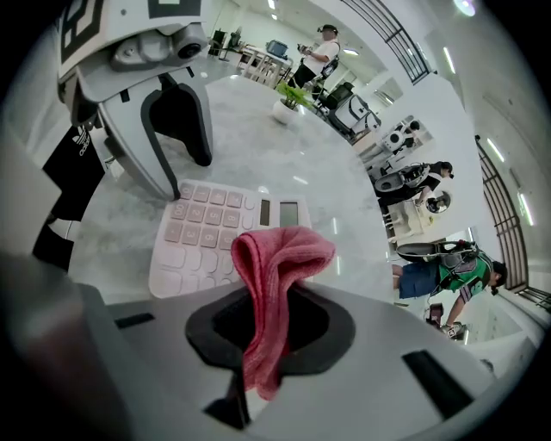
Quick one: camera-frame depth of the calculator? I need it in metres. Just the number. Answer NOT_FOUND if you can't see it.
0.108

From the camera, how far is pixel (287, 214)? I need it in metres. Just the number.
0.141

